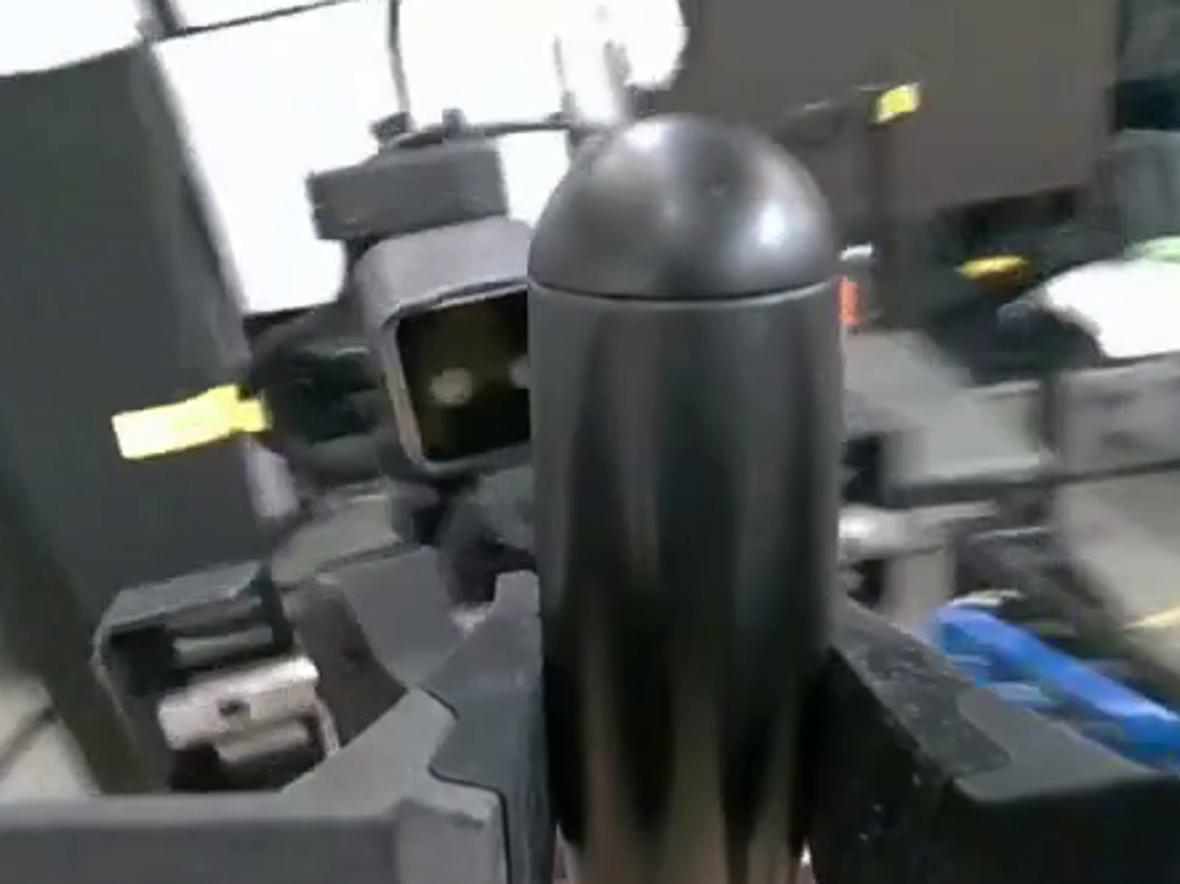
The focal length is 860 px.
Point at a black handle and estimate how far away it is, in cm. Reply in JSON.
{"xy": [635, 690], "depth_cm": 7.3}
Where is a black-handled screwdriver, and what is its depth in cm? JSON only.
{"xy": [680, 384], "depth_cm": 6.4}
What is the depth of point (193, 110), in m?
2.89
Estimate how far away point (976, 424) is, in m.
1.02
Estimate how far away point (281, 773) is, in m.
0.21
